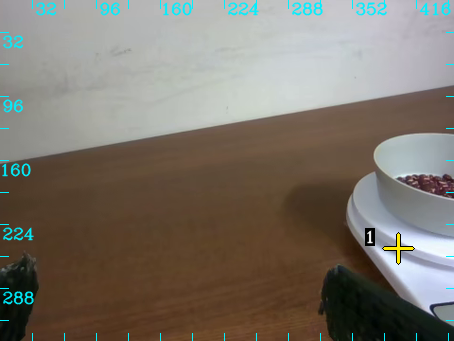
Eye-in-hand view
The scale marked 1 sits 10.0 inches from the gripper's fingertips.
